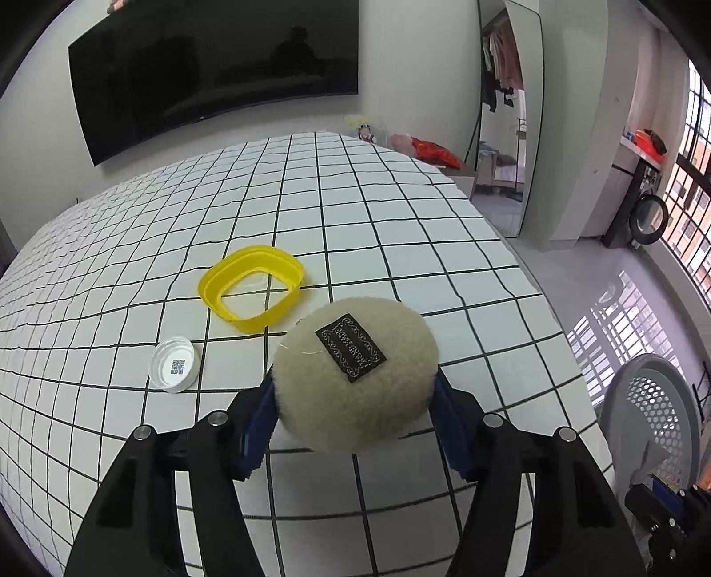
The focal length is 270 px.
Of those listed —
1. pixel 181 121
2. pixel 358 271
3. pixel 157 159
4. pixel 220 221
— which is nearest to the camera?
pixel 358 271

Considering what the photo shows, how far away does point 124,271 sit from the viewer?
0.219 metres

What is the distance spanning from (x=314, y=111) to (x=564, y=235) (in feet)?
5.179

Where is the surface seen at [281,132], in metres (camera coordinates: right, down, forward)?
(-0.350, -0.773, 1.083)

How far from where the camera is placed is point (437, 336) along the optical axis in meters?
0.174

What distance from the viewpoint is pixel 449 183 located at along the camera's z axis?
31.7 centimetres

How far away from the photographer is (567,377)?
14.6 centimetres

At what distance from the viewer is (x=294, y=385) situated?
0.314 feet

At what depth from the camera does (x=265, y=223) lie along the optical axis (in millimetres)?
258

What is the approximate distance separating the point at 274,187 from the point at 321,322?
26.5 cm

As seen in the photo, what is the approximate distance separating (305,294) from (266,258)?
0.046 m

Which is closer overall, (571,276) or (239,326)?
(239,326)

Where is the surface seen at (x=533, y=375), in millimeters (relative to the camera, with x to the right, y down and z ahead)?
(121, 54, 151)

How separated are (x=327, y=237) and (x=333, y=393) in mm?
172

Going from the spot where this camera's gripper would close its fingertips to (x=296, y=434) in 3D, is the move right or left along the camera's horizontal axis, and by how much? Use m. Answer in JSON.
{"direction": "left", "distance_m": 0.024}

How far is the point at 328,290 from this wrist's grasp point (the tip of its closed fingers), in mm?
82

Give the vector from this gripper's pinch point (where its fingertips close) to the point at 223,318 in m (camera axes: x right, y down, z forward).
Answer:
(-0.089, -0.020, 0.037)

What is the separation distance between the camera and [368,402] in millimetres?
92

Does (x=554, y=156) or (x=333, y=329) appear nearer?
(x=333, y=329)

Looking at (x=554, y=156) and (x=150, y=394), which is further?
(x=554, y=156)

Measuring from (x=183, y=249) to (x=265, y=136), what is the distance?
1.128 m

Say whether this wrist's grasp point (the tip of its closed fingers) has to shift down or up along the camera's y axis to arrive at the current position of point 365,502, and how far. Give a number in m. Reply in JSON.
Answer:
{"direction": "down", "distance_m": 0.069}

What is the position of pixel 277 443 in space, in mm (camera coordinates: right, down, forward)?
(-43, 80, 129)

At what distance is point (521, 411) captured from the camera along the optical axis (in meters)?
0.136

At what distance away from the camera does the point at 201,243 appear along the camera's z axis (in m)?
0.241

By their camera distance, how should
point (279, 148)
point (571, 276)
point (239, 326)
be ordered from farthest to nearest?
point (571, 276), point (279, 148), point (239, 326)

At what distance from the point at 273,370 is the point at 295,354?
1.4 centimetres
